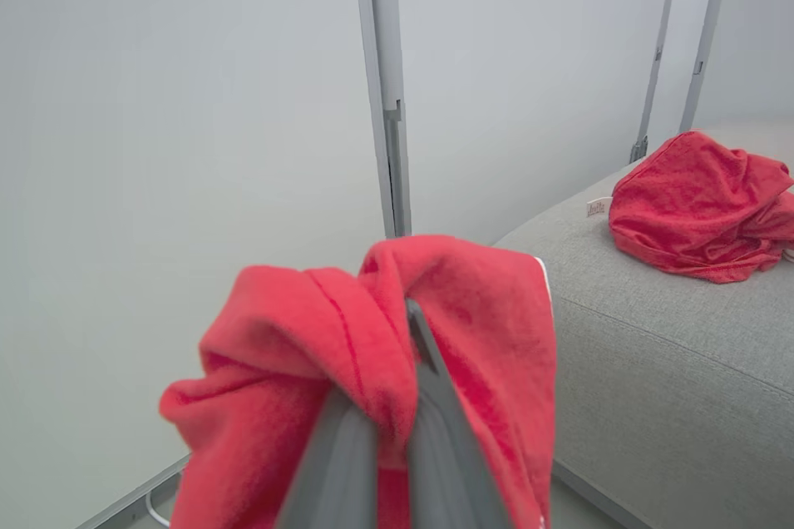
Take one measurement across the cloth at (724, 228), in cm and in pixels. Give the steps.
Actual size ≈ 13.4 cm
Opposite edges: (706, 278), (752, 155)
Size in the image = √((752 − 706)² + (278 − 155)²) = 131 px
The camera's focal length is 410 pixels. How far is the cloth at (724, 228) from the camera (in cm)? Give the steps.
Depth = focal length × actual size / size in the image = 410 × 13.4 / 131 = 41.9 cm
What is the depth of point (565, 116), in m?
1.069
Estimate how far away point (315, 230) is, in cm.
66.8
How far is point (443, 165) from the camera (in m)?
0.825
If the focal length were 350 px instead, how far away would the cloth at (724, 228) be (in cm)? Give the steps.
Depth = focal length × actual size / size in the image = 350 × 13.4 / 131 = 35.8 cm
